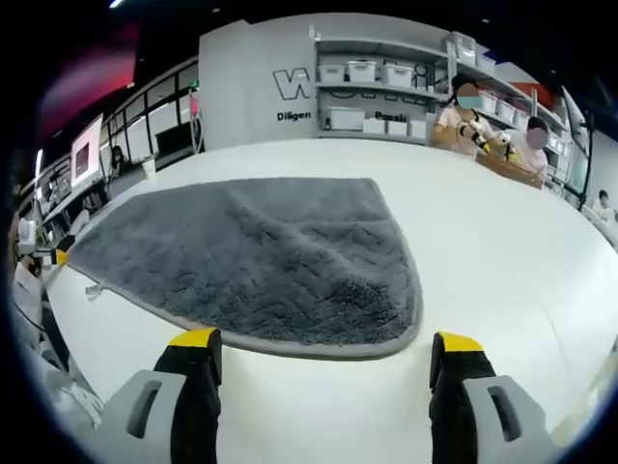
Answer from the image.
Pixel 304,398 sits 8.7 cm from the camera.
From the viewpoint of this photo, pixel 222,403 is 7.9 cm away.
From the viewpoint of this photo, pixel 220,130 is 237.8 cm away.
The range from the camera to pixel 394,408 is 7.8 cm.
